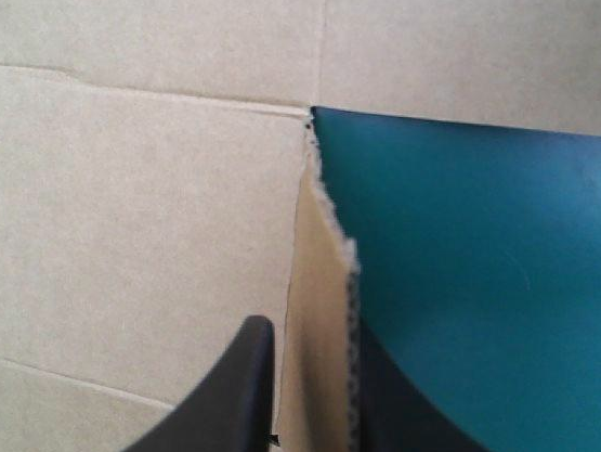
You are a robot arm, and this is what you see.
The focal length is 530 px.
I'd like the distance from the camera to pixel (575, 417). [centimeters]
about 14.7 cm
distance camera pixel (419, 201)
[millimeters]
about 143 mm
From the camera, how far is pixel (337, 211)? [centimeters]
about 15.0 cm
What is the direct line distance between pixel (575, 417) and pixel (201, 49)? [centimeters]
about 14.4 cm
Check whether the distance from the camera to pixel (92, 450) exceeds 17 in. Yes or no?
no
